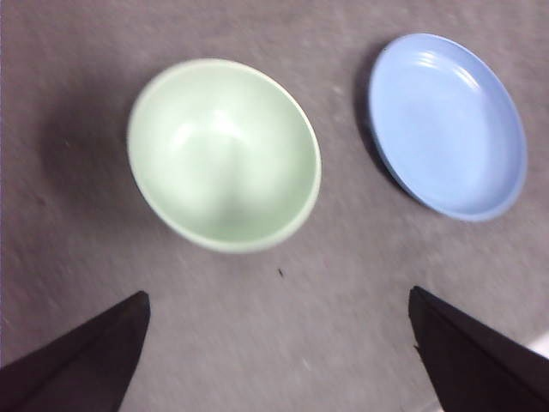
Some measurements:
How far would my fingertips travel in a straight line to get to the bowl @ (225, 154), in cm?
21.3
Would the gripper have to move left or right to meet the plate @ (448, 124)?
right
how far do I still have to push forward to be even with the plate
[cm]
32.9
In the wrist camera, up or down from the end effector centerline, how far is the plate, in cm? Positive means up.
0.5
